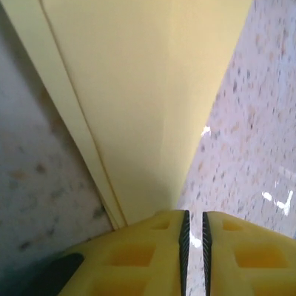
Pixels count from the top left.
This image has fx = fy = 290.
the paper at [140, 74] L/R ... left
